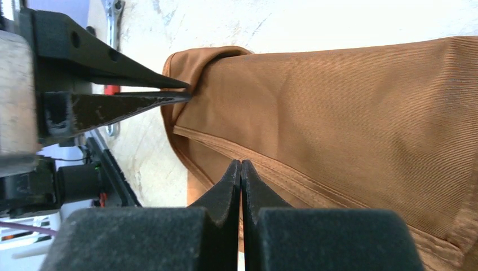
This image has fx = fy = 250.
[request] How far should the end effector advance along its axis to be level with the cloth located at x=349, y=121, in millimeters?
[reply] 13
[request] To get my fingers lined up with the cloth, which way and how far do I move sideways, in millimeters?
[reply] 62 right
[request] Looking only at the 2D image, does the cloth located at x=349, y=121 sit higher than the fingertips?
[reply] yes
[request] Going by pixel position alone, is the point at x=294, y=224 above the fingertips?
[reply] no
